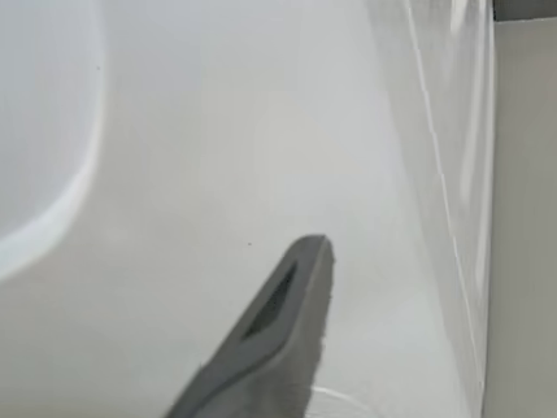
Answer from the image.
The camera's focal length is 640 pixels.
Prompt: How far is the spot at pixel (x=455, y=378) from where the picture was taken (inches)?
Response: about 13.6 in

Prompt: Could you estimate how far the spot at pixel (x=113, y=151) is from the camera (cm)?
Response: about 25.9 cm

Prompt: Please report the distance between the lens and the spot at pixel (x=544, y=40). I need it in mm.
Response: about 752 mm

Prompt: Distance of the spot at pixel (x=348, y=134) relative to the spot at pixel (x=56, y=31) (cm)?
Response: about 10.7 cm

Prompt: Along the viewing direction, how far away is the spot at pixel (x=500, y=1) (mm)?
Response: about 791 mm

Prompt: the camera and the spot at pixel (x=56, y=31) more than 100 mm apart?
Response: yes

